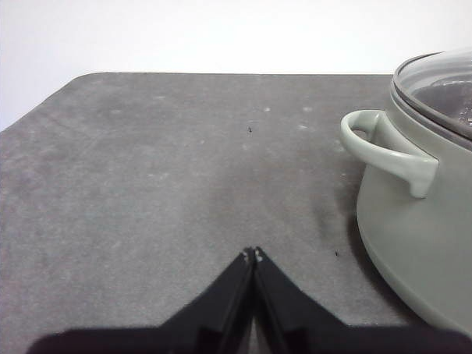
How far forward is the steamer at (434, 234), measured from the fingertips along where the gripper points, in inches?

~2.6 inches

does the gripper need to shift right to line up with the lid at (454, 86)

Yes

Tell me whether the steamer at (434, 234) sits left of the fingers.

No

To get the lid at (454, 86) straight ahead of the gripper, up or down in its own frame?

Up

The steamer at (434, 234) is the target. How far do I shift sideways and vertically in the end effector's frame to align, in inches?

Right by 4.1 inches and down by 1.0 inches

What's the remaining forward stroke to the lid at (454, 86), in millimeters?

~195 millimeters

